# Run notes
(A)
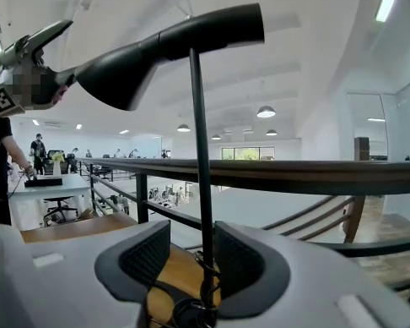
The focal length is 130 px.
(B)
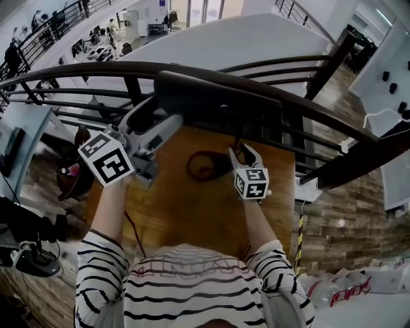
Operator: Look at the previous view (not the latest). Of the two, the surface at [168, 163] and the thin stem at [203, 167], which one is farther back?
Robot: The surface at [168, 163].
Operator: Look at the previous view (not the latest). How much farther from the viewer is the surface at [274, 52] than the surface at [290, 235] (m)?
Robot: 1.01 m.
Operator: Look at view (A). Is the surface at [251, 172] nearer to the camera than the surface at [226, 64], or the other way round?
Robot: The surface at [251, 172].
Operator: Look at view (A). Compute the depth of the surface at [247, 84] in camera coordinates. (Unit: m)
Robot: 3.87 m.
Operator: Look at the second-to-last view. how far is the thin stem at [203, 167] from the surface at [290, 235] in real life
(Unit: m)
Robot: 1.95 m.
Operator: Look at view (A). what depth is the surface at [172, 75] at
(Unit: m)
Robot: 3.53 m.
